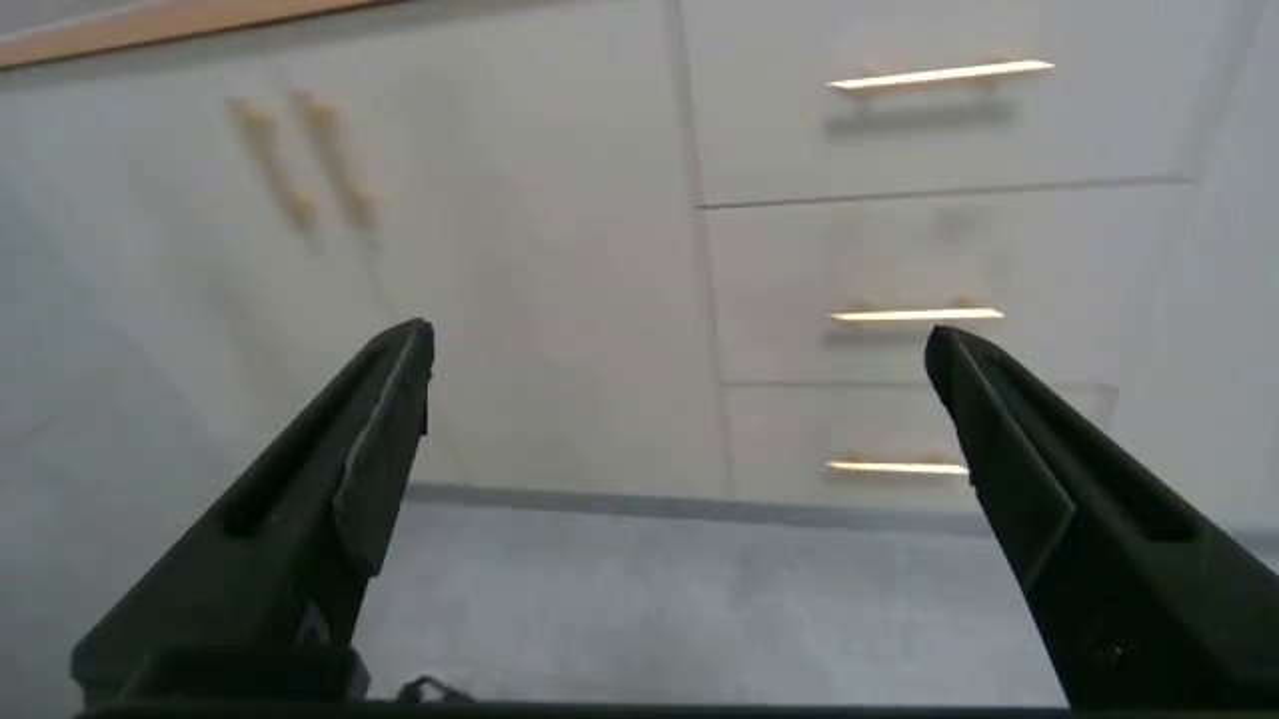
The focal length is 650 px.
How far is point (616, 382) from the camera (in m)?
0.85
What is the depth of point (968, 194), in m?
0.61
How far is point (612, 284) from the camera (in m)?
0.74
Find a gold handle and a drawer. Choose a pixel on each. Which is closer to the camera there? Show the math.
Gold handle: pixel (254, 120), depth ≈ 68.2 cm
Drawer: pixel (1104, 118), depth ≈ 55.0 cm
Compare the depths: 55.0 < 68.2
Closer: drawer
